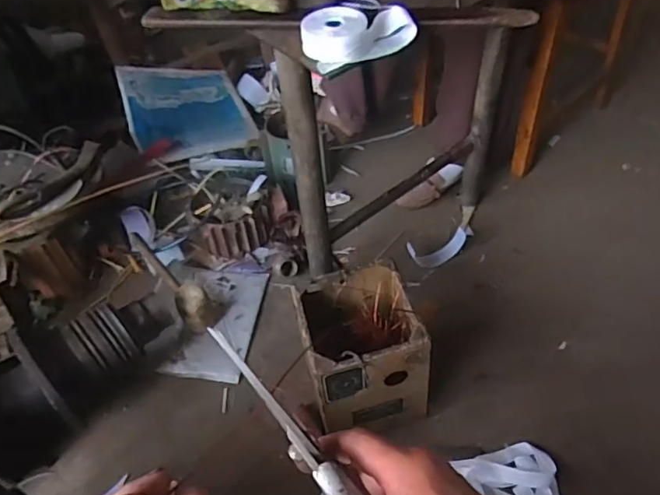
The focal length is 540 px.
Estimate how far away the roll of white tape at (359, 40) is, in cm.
60.2
